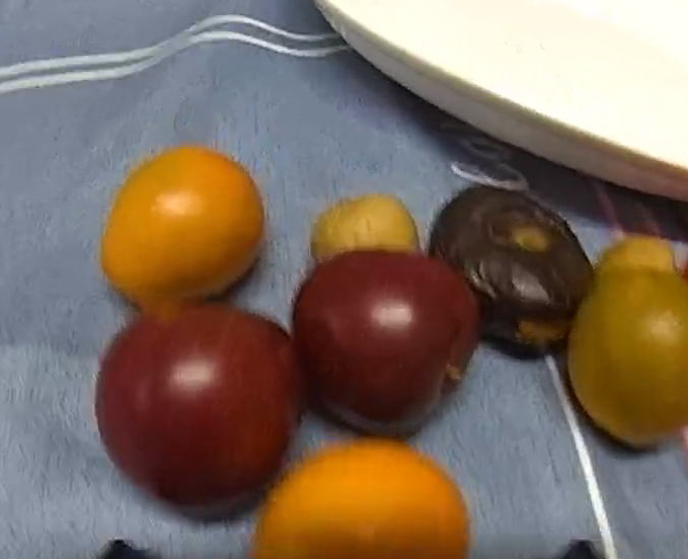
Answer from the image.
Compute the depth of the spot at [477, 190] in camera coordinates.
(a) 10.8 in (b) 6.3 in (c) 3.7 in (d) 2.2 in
(b) 6.3 in
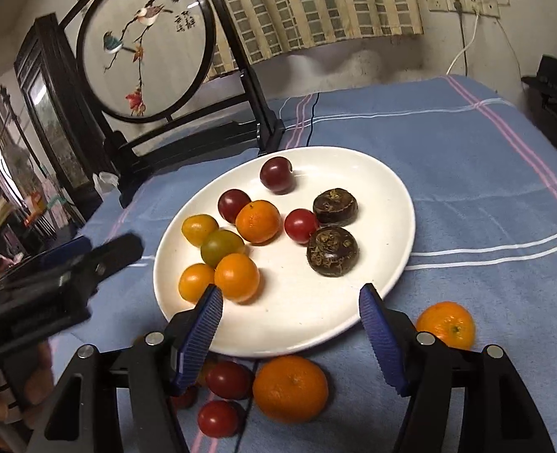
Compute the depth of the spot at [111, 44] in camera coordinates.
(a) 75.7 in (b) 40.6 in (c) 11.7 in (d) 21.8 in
(c) 11.7 in
